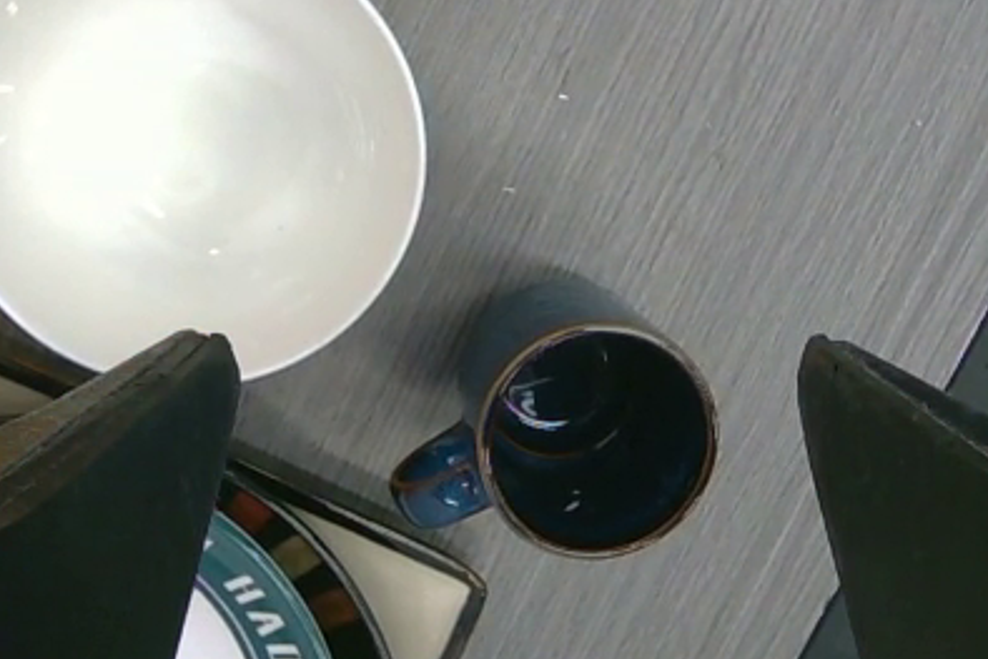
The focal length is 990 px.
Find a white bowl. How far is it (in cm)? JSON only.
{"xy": [179, 116], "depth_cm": 28.6}
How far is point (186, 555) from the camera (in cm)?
12.9
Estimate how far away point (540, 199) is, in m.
0.323
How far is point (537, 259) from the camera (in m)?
0.325
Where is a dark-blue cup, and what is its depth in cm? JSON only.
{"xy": [588, 437], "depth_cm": 30.7}
